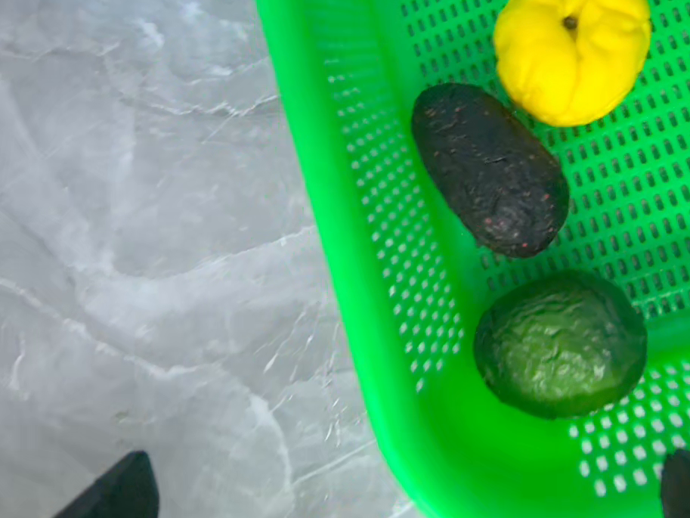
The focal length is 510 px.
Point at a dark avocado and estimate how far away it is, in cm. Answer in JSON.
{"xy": [563, 331], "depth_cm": 21.2}
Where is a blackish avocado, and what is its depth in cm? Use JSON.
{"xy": [493, 168], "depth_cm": 22.1}
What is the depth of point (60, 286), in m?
0.335
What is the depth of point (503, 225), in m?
0.220
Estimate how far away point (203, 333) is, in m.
0.311
